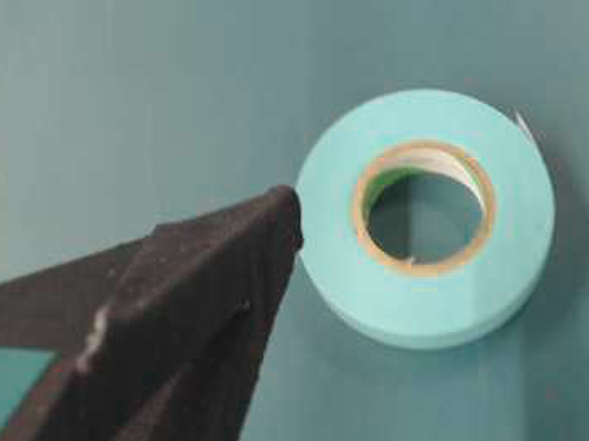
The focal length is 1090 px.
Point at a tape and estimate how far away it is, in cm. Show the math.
Pixel: (406, 304)
Opposite edges: (420, 91), (433, 347)
Size in pixels = √((433 - 420)² + (347 - 91)²) = 256 px
Real size ≈ 5.5 cm
Distance = focal length · real size / size in pixels = 1090 · 5.5 / 256 = 23.4 cm
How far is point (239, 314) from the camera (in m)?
0.13
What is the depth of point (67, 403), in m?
0.08
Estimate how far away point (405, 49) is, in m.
0.25
